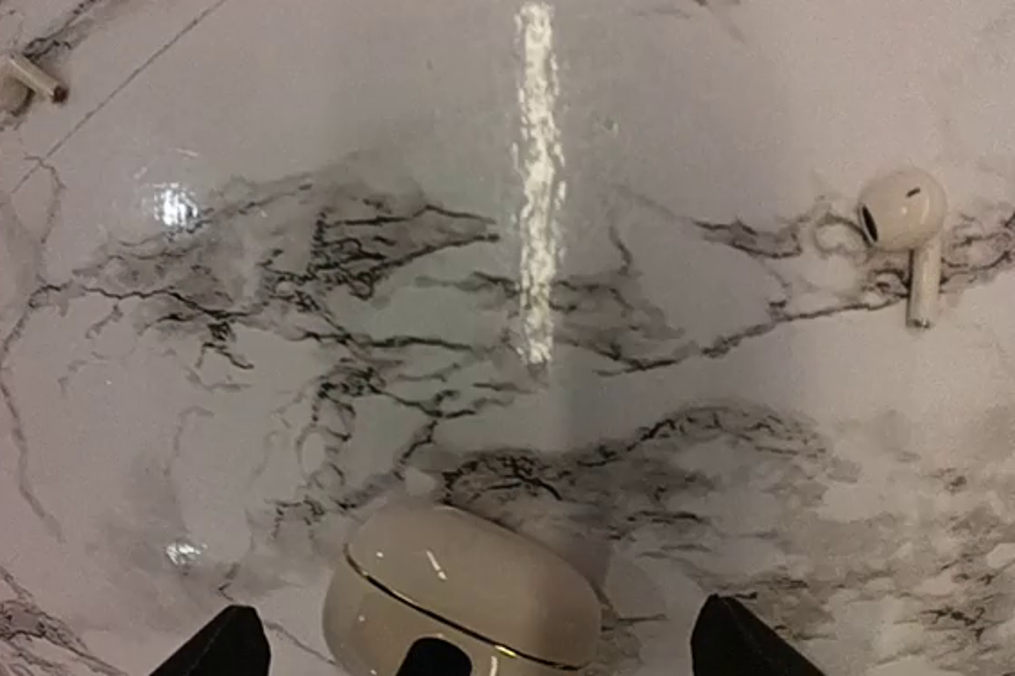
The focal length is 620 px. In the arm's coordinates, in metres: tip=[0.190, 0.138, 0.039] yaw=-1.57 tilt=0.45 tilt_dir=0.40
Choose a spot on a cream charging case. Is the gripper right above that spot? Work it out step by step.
Cream charging case: at (452, 614)
Spot straight below the gripper: (492, 616)
Error right in the picture ≈ -0.008 m
Error up in the picture ≈ 0.000 m
Picture right, in the arm's axes = (cos(yaw), sin(yaw)) = (cos(-1.57), sin(-1.57)) = (0.001, -1.000)
Picture up, in the arm's axes = (-sin(yaw), cos(yaw)) = (1.000, 0.001)
Move = error right × picture right + error up × picture up = -0.008 × (0.001, -1.000) + 0.000 × (1.000, 0.001) = (0.000, 0.008) m
Target = tip + move = (0.190, 0.138) + (0.000, 0.008) = (0.190, 0.146) m
Distance to move = √(0.000² + 0.008²) = 0.008 m
Lined up (within 0.02 m)? 0.008 < 0.02, so yes
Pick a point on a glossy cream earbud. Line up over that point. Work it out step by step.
Glossy cream earbud: at (11, 79)
Spot straight below the gripper: (492, 616)
Error right in the picture ≈ -0.142 m
Error up in the picture ≈ 0.124 m
Picture right, in the arm's axes = (cos(yaw), sin(yaw)) = (cos(-1.57), sin(-1.57)) = (0.001, -1.000)
Picture up, in the arm's axes = (-sin(yaw), cos(yaw)) = (1.000, 0.001)
Move = error right × picture right + error up × picture up = -0.142 × (0.001, -1.000) + 0.124 × (1.000, 0.001) = (0.124, 0.142) m
Target = tip + move = (0.190, 0.138) + (0.124, 0.142) = (0.314, 0.280) m
Distance to move = √(0.124² + 0.142²) = 0.189 m
Lined up already (within 0.02 m)? 0.189 ≥ 0.02, so no
